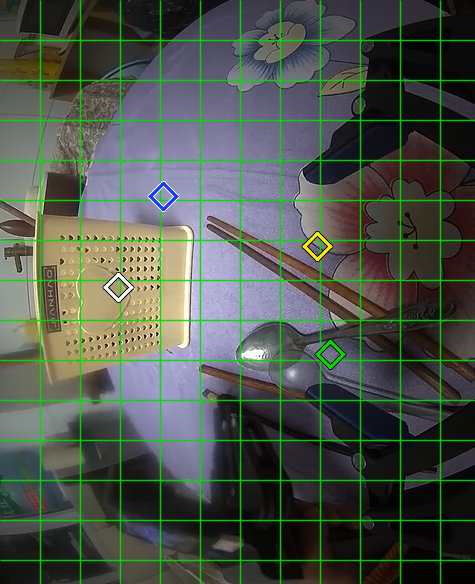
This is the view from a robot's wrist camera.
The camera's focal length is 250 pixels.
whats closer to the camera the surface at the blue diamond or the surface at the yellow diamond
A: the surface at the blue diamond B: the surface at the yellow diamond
B
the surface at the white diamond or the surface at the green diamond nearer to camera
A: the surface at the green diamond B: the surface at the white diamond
A
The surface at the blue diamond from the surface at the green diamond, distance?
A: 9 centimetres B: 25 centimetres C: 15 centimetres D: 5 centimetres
B
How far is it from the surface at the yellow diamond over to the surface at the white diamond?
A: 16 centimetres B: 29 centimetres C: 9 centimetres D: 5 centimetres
A
